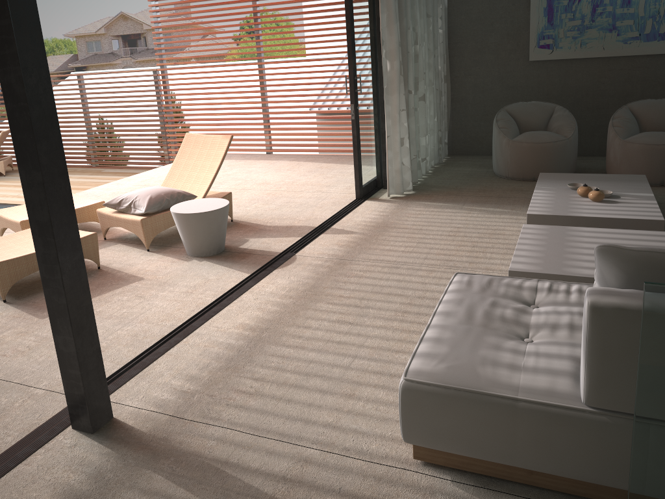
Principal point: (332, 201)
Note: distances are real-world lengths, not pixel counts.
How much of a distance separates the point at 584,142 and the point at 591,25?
1431mm

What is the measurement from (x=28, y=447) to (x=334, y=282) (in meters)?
2.02

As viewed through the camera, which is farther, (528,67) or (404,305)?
(528,67)

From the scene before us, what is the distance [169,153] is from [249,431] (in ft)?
27.4

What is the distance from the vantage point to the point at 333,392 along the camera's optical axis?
2634mm

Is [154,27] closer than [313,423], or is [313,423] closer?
[313,423]

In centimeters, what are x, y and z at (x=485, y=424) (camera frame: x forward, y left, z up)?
(194, -52, -76)

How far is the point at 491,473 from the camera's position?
2040mm

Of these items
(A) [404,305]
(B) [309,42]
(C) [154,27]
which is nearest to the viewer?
(A) [404,305]

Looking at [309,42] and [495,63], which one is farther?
[309,42]

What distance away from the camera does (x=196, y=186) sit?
5414mm

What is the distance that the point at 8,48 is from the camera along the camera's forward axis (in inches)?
81.4

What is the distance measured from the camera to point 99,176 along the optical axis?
32.7 ft

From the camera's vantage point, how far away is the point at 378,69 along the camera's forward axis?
605 centimetres

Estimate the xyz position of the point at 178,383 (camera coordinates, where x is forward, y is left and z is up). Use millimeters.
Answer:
(2802, 750, -887)

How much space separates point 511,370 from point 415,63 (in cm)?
482

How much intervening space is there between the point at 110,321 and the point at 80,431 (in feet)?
3.78

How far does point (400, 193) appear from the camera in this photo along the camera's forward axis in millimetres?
6013

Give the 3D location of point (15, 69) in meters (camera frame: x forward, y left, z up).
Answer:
(2.08, 1.15, 0.48)

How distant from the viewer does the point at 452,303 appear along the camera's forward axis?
99.8 inches

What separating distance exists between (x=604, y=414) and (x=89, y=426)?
202 cm

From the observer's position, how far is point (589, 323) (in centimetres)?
173

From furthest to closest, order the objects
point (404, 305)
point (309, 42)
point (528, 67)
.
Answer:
1. point (309, 42)
2. point (528, 67)
3. point (404, 305)
